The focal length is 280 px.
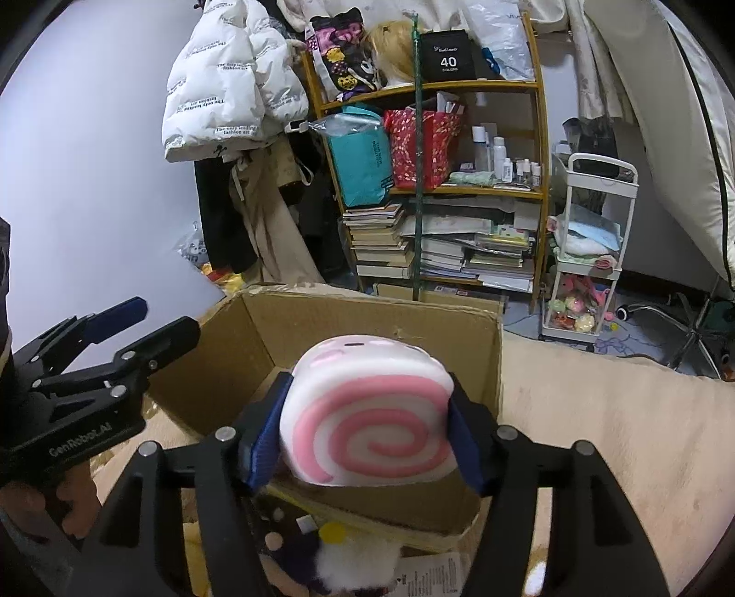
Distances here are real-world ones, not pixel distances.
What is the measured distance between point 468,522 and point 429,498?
0.390 feet

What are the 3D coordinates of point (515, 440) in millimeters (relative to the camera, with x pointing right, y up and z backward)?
(44, -40, -68)

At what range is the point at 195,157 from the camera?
0.616m

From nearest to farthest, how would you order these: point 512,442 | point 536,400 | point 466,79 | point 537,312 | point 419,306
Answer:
point 512,442 → point 419,306 → point 536,400 → point 466,79 → point 537,312

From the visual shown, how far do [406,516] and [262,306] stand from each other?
23.0 cm

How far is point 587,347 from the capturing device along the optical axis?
2.286 feet

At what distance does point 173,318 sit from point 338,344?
125.6 centimetres

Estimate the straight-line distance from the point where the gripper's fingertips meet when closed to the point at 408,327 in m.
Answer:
0.094

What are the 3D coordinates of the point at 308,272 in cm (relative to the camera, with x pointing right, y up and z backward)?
(-22.6, 12.8, -108.1)

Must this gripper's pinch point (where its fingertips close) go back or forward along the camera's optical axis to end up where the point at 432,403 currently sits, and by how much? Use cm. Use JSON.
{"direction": "back", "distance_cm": 3.9}

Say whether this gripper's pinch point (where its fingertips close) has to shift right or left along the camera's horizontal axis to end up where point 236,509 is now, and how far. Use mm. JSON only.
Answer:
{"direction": "left", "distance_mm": 30}

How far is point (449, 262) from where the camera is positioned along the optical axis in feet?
3.051

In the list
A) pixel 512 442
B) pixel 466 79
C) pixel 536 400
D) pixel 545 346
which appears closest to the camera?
pixel 512 442

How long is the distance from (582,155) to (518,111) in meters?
0.446

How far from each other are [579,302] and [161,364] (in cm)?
100.2

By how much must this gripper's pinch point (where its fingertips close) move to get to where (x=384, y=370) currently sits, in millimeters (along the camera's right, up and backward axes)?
(5, 16, 42)

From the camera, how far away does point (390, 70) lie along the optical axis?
2.119 feet

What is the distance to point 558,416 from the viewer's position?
0.209 meters

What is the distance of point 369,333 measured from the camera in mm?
234

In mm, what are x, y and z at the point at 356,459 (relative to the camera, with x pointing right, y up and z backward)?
(-4, -54, -89)

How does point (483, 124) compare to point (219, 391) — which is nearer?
point (219, 391)

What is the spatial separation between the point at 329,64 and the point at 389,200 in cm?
50.4

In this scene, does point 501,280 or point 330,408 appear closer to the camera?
point 330,408

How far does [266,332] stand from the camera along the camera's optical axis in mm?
288

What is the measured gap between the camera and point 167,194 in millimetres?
888

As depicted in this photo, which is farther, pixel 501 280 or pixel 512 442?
pixel 501 280

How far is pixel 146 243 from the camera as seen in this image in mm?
866
